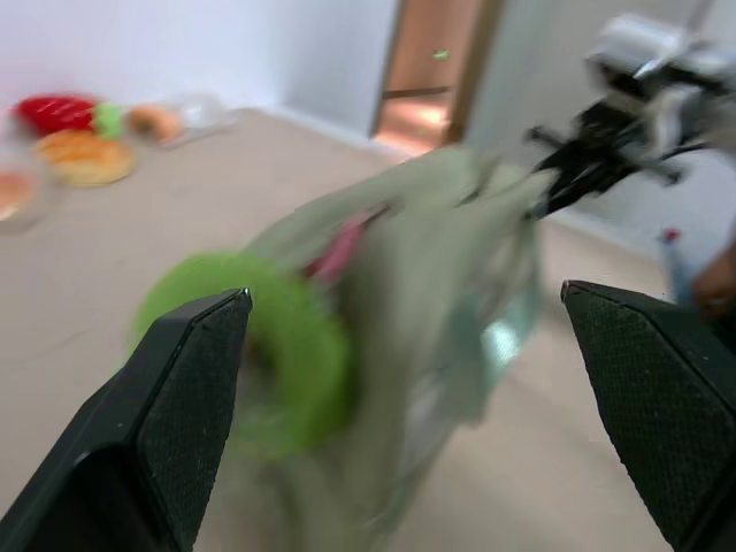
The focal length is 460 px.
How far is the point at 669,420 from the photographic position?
6.7 centimetres

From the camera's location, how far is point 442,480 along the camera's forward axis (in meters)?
0.26

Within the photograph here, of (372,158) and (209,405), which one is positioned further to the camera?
(372,158)

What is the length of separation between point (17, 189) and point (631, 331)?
1.576 feet

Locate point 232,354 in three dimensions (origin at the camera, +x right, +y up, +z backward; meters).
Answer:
(-0.027, -0.016, -0.089)

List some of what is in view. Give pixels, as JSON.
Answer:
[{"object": "keychain", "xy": [270, 346]}]

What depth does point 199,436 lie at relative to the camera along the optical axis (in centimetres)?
7.2

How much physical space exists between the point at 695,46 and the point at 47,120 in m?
0.63

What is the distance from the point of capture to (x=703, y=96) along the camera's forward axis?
0.916 ft

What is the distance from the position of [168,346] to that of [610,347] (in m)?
0.08

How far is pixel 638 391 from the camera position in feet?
0.25

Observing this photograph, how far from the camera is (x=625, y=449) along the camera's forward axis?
3.08 inches

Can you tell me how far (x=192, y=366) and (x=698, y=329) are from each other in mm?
79

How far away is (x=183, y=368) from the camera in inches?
2.70

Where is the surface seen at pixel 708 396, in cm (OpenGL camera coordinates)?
(4.5, -1.6, -6.0)

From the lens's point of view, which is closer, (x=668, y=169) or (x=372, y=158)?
(x=668, y=169)

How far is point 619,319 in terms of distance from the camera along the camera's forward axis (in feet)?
0.27
